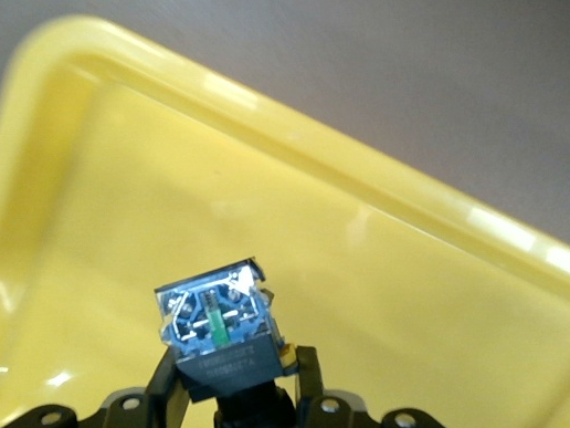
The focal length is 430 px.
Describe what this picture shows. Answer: A black gripper holds a small blue, see-through electrical part over a yellow plastic tray on a grey surface.
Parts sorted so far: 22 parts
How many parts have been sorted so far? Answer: So far, 22 parts have been sorted.
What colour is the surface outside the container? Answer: Grey
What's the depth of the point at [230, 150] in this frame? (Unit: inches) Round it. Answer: That's 8 in.
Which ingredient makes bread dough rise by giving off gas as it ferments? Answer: Yeast makes bread dough rise.
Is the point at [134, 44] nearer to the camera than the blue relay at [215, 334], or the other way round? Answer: Should be the blue relay at [215, 334].
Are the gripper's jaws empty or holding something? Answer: The jaws are holding something.
